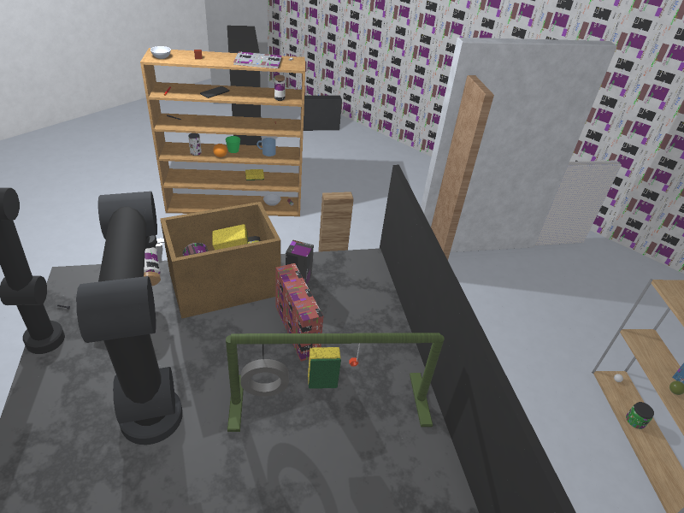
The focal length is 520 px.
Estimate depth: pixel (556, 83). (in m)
2.6
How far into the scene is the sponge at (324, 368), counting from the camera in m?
1.2
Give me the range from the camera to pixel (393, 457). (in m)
1.2
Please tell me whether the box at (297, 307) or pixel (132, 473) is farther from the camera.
box at (297, 307)
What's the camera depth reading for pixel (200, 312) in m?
1.5
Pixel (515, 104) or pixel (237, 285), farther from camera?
pixel (515, 104)
